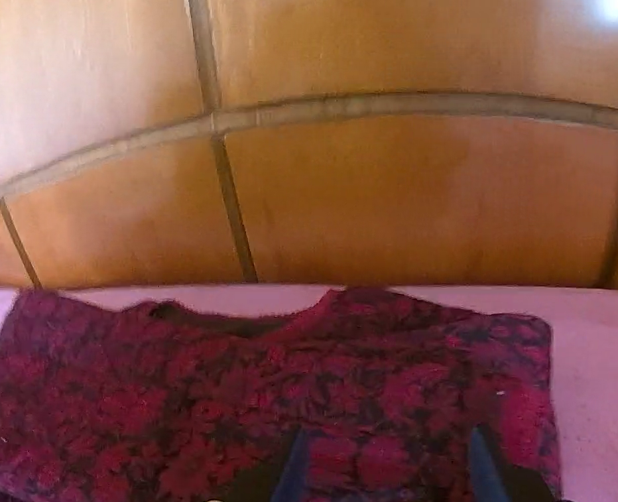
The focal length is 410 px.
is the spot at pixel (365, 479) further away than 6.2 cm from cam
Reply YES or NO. YES
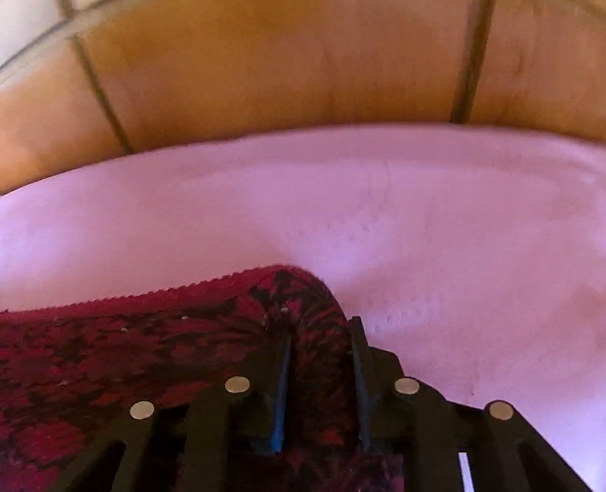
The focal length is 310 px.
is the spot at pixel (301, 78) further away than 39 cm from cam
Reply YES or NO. NO
